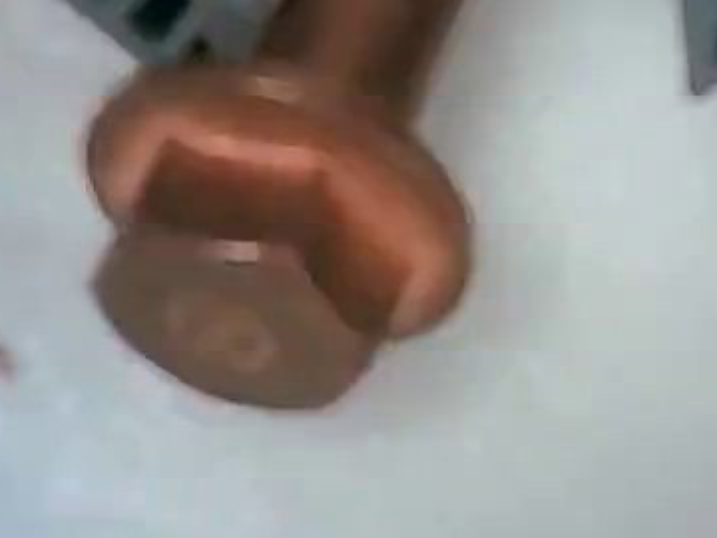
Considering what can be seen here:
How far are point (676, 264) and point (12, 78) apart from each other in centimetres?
9.1

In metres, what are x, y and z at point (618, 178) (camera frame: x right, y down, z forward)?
(0.033, -0.012, 0.117)

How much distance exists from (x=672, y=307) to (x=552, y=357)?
17mm

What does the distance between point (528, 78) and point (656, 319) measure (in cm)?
3.8

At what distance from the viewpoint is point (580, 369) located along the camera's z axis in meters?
0.13

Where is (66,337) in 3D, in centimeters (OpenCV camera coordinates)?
(-4.4, 1.0, 13.5)

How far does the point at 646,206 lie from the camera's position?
0.12 meters

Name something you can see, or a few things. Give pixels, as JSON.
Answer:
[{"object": "white sheet", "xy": [630, 505]}, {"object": "loose bolt", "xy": [271, 260]}]

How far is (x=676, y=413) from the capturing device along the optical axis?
0.422 ft

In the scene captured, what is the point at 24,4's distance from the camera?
11.6 centimetres

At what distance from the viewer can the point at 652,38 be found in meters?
0.11

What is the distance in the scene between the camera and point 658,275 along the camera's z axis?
0.12 m

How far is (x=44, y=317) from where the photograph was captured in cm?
13.3

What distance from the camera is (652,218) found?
0.390ft
